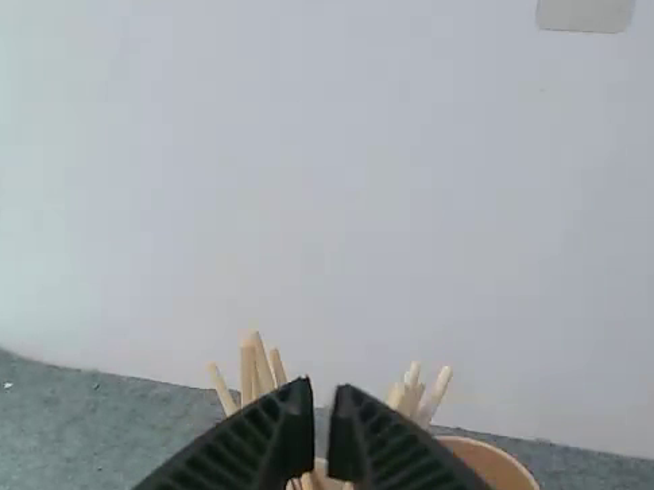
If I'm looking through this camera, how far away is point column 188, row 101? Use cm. 50.5 cm
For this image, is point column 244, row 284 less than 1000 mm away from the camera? Yep
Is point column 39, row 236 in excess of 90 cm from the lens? Nope
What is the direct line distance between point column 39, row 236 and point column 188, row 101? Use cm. 24.8 cm
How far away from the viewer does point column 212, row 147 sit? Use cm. 51.6 cm
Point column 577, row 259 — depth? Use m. 0.441 m
